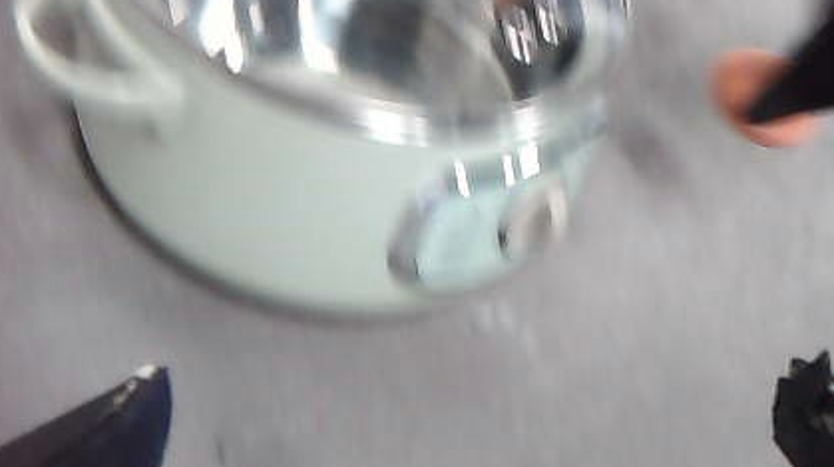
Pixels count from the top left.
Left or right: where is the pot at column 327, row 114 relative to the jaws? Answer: left
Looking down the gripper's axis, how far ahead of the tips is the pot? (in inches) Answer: 7.7
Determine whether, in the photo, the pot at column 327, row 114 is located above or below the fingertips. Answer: above
